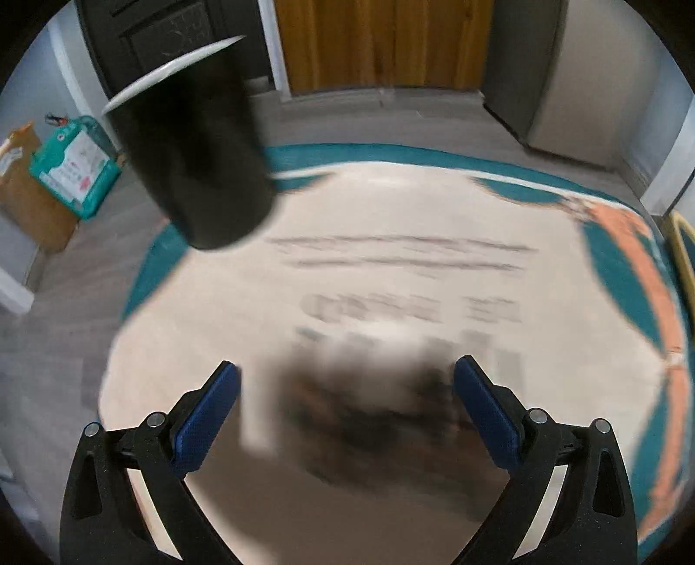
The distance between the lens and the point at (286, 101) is 25.9 inches.
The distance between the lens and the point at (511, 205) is 7.1 inches.
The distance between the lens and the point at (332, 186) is 7.7 inches.
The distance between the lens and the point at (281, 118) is 28.5 inches.
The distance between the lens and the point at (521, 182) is 7.5 inches.
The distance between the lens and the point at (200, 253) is 6.7 inches.
